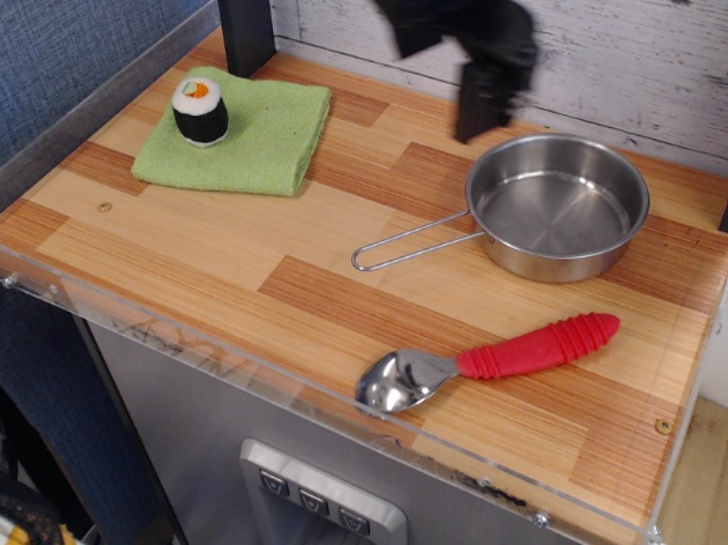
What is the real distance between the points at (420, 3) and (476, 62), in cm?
3.2
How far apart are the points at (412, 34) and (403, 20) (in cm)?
7.4
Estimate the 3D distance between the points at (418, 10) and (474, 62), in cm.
3.1
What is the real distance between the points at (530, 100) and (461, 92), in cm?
2.9
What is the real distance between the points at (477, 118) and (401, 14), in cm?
5.6
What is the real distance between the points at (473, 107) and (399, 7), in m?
0.052
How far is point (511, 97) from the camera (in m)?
0.313
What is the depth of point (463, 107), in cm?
33.5
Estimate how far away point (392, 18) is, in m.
0.308
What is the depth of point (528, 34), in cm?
30.3
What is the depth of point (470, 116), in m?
0.333
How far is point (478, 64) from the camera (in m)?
0.315
